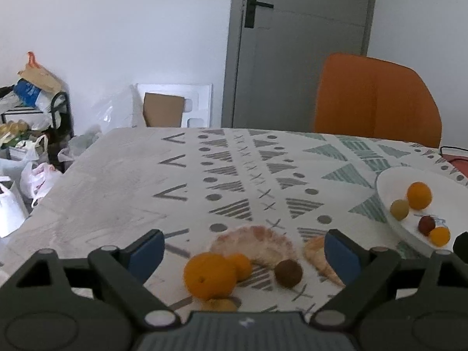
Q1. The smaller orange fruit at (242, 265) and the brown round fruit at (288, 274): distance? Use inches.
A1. 1.6in

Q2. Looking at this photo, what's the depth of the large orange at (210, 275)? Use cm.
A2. 20.8cm

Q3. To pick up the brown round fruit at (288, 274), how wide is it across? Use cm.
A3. 2.5cm

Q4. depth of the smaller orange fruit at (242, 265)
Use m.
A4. 0.241m

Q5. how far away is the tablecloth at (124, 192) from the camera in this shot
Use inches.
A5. 13.3in

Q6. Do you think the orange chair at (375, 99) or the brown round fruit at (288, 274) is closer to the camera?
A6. the brown round fruit

